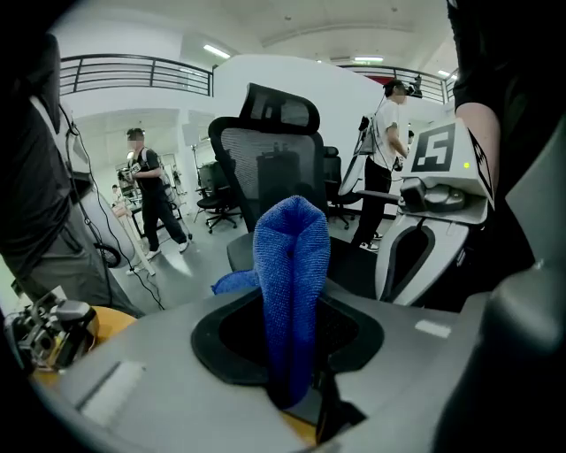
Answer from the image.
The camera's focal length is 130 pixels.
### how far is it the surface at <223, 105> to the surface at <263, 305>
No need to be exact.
3.9 m

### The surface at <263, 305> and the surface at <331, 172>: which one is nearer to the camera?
the surface at <263, 305>

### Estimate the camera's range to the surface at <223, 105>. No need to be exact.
2.4 m

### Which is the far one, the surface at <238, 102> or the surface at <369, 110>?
the surface at <238, 102>

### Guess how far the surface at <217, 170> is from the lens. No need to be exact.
2.1 m

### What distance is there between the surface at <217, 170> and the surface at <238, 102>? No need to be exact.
1.7 m

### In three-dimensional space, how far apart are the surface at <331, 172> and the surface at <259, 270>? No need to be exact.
2.2 m

